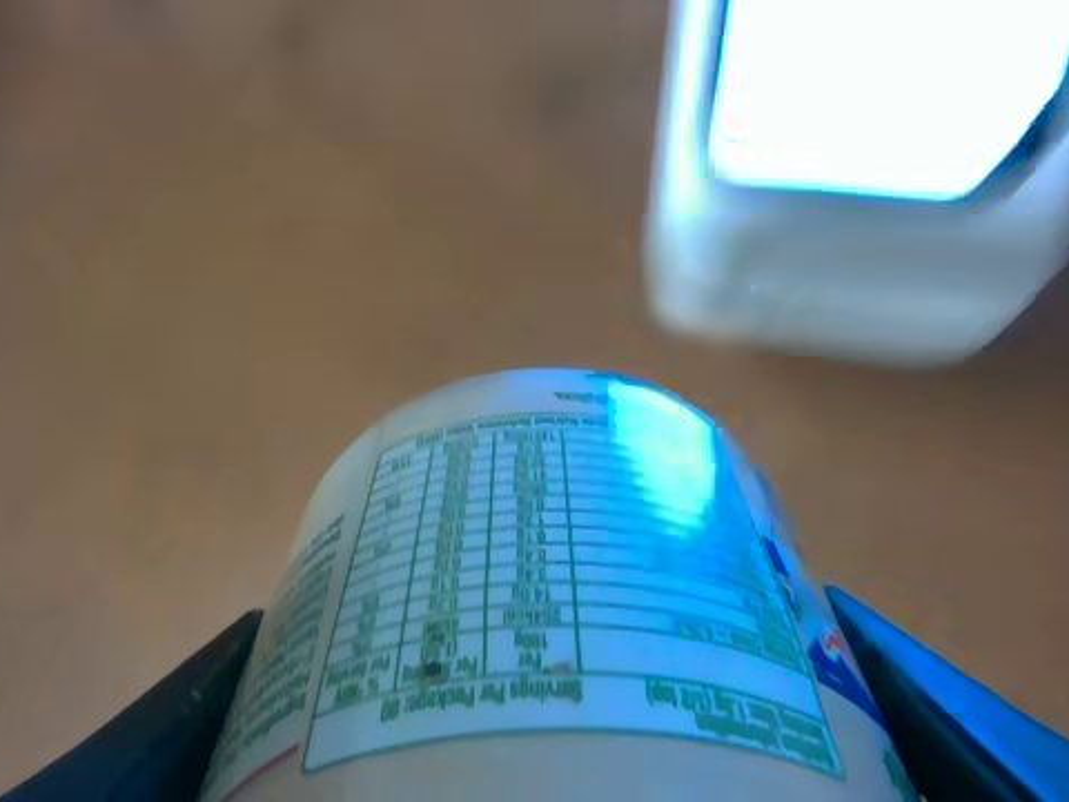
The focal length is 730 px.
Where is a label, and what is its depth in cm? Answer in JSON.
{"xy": [564, 604], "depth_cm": 6.3}
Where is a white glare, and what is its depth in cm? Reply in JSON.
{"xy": [880, 92], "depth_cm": 14.6}
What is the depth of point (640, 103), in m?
0.238
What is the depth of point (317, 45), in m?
0.276
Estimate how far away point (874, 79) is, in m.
0.146
